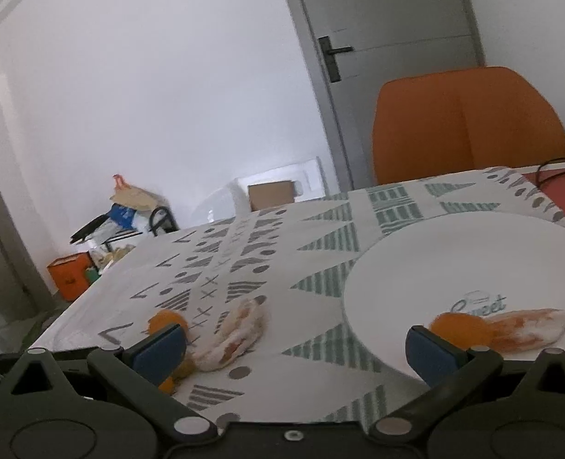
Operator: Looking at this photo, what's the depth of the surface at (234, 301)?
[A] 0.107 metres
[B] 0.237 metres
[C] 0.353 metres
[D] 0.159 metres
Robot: C
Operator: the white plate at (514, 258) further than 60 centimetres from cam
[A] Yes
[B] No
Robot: B
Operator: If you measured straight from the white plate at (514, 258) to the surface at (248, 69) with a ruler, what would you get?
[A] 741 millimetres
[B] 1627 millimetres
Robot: B
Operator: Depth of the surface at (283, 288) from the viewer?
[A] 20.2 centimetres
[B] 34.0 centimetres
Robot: B
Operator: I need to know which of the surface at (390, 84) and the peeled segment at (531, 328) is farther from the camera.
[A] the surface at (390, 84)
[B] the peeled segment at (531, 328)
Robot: A
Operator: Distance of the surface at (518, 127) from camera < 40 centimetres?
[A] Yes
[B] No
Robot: B
